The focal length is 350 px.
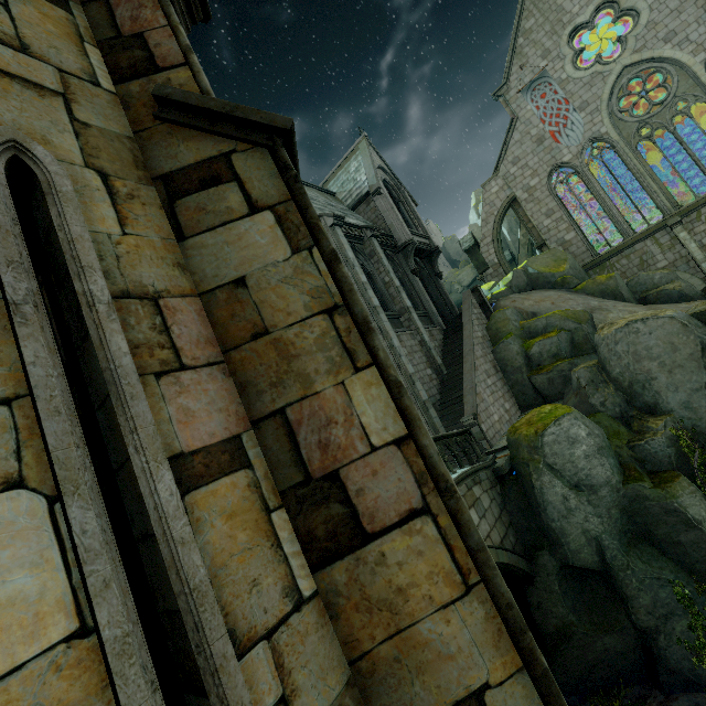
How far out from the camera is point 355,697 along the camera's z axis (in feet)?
5.90

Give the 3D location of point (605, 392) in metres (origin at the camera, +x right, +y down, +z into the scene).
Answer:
(8.42, 1.31, 11.79)

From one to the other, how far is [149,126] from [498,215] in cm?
2845

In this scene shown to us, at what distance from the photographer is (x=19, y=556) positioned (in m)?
1.24

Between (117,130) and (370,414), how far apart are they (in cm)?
262

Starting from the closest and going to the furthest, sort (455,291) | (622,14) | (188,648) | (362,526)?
(188,648) < (362,526) < (622,14) < (455,291)

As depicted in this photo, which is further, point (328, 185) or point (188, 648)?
point (328, 185)

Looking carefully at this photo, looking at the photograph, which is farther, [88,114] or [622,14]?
[622,14]

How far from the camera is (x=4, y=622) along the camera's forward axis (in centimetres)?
115

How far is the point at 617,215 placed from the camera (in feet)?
74.0

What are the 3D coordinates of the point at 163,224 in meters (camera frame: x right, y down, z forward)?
(-1.27, -0.86, 2.36)

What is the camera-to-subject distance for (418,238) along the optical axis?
2352cm

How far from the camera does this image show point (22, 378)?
1470mm

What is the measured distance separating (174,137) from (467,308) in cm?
1830

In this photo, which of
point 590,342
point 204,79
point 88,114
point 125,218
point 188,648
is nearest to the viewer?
point 188,648

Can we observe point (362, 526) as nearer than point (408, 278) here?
Yes

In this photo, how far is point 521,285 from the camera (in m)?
22.1

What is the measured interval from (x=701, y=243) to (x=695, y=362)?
1582 cm

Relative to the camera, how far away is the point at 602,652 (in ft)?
29.8

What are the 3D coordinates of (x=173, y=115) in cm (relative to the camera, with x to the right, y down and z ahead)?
(-131, -173, 257)

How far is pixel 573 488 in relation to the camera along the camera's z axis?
975cm

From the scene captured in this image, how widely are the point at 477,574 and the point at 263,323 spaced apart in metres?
1.94

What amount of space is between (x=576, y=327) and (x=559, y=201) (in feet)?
40.7
